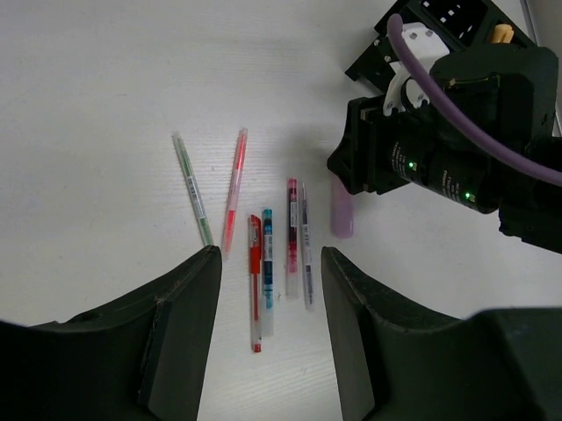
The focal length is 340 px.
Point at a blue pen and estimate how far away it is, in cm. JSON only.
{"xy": [268, 214], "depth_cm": 39.4}
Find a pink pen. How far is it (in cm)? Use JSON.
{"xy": [242, 138], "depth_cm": 40.0}
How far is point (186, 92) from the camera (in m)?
0.39
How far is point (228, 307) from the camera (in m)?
0.37
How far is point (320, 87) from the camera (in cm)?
45.3
